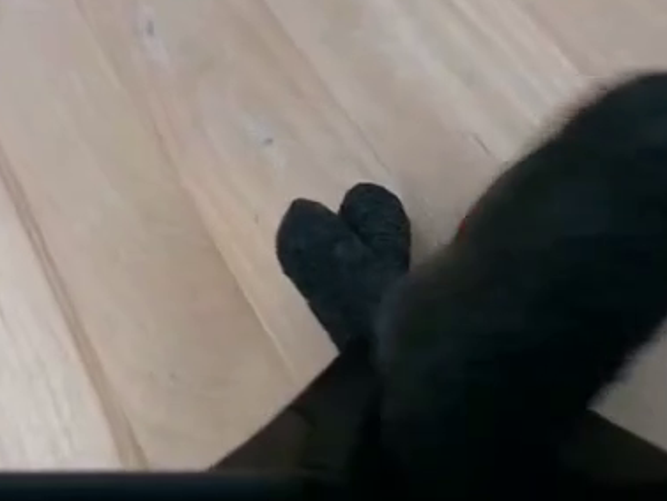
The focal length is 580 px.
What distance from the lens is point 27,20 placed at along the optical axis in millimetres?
185

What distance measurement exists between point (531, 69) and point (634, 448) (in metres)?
0.088

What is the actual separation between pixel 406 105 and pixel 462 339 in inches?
3.07

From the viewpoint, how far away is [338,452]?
0.062 meters

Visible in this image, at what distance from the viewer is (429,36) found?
0.133 meters

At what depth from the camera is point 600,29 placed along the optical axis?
11.8cm

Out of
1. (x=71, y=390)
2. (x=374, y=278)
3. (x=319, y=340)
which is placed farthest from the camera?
(x=71, y=390)

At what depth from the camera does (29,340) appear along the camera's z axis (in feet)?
0.542

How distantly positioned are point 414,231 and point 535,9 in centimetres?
5.6

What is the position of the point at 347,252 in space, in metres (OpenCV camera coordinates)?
(0.003, 0.000, 0.113)

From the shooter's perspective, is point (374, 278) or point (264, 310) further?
point (264, 310)

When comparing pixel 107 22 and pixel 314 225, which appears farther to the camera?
pixel 107 22

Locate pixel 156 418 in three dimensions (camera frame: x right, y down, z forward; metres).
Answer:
(-0.045, 0.043, 0.145)

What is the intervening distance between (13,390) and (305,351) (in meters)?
0.092

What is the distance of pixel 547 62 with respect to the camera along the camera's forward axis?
122mm

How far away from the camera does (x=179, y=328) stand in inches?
5.78

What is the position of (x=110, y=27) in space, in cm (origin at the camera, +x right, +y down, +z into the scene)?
(-6.6, -6.6, 17.1)

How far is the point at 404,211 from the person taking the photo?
0.408 ft

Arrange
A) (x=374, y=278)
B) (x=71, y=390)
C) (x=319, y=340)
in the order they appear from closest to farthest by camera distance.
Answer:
(x=374, y=278) → (x=319, y=340) → (x=71, y=390)

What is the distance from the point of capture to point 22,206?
174mm

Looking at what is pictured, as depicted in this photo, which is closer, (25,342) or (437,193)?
(437,193)

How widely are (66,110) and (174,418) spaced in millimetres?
98

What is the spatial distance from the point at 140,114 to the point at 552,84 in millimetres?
109
